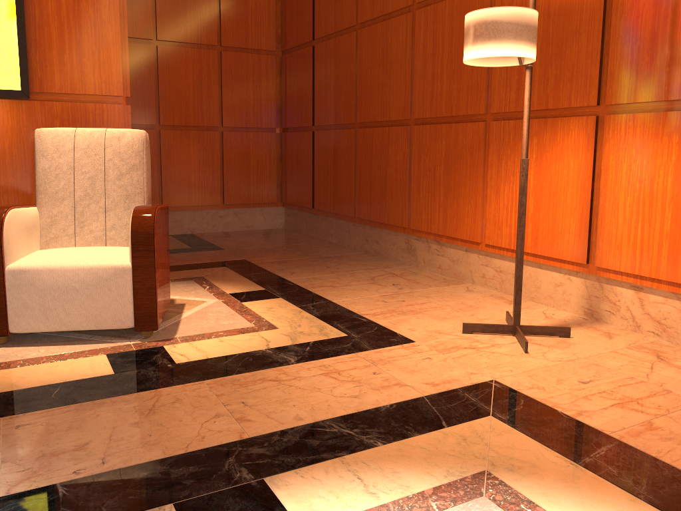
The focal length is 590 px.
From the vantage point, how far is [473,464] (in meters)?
1.64

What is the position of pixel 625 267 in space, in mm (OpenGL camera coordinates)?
(1369, -169, -2832)

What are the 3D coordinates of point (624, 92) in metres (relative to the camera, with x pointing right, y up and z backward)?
(1.34, 0.66, -2.78)

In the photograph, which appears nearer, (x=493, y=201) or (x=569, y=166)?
(x=569, y=166)

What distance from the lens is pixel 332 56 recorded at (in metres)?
5.25

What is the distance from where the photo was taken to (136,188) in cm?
301

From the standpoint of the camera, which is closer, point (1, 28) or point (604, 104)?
point (604, 104)

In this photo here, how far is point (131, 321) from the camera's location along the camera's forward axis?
267 cm

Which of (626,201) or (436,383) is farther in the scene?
(626,201)

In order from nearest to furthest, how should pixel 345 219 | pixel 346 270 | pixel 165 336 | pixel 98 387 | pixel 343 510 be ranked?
pixel 343 510, pixel 98 387, pixel 165 336, pixel 346 270, pixel 345 219

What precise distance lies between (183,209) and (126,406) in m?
4.16

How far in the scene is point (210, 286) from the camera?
374 cm

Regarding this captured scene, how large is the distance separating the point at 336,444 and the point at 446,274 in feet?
8.22

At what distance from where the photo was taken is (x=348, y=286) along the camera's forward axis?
3.77 m

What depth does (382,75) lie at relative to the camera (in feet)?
15.0

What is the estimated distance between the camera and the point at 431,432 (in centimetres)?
182

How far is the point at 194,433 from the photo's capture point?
180cm

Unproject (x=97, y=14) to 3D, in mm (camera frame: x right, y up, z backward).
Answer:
(-1396, 1249, -3385)

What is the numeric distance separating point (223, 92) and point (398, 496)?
5143mm

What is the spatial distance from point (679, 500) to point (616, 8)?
2.22 meters

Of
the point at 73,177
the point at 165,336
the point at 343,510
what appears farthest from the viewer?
the point at 73,177

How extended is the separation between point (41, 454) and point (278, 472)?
0.69m

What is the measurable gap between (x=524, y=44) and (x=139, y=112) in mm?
4226
